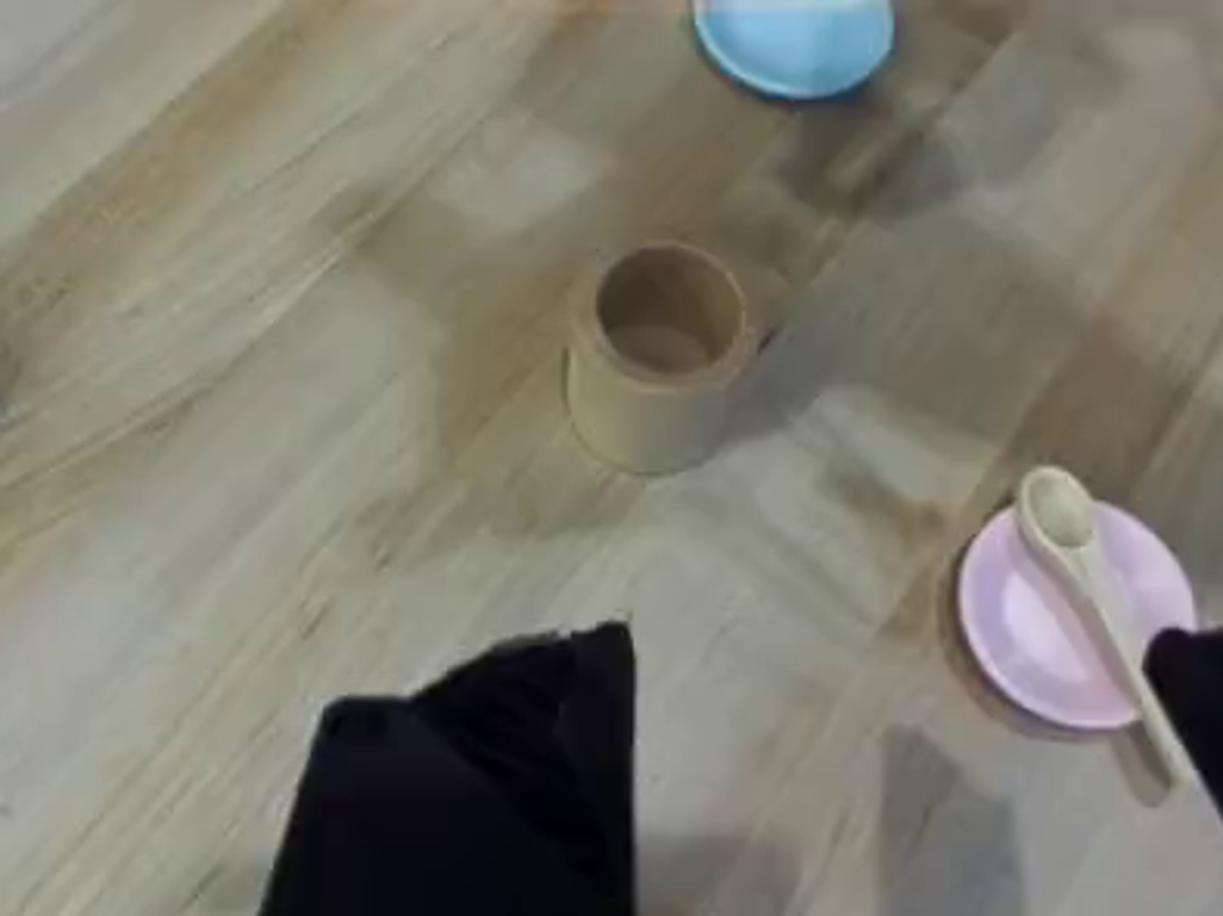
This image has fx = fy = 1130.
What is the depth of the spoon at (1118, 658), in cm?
36.3
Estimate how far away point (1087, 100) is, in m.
0.456
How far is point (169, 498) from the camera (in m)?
0.365
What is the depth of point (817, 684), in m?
0.364
